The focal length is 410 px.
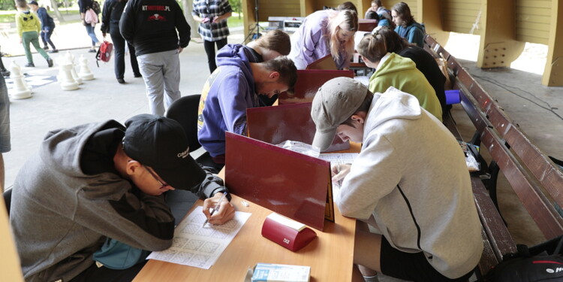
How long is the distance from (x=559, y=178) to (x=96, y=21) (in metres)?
9.92

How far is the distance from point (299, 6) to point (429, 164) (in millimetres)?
9748

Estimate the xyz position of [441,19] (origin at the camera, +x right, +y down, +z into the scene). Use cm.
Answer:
(363, -275, 921)

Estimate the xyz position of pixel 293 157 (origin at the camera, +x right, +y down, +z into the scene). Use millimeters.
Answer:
(44, 59, 1445)

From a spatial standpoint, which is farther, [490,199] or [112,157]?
[490,199]

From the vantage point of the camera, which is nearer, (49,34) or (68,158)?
(68,158)

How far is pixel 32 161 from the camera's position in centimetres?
136

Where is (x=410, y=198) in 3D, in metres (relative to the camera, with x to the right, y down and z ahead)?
(0.47, 0.21, 1.48)

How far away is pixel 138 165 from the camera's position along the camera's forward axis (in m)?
1.34

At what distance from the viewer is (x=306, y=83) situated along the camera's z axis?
9.02ft

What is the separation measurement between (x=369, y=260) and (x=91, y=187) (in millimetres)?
1160

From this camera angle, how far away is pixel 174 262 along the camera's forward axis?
1360 millimetres

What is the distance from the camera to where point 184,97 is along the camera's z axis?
265 centimetres

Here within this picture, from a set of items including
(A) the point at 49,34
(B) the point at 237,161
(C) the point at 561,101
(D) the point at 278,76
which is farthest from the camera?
(A) the point at 49,34

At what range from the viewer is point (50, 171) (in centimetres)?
127

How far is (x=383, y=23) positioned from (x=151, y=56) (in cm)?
326

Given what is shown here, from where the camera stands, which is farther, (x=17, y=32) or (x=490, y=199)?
(x=17, y=32)

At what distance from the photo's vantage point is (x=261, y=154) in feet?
5.07

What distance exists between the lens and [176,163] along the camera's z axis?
134 cm

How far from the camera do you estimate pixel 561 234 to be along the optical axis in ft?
5.28

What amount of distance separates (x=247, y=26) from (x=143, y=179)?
952 centimetres

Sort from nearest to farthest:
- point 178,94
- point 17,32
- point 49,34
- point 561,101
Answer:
point 178,94 < point 561,101 < point 17,32 < point 49,34

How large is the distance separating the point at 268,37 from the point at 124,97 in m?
3.90
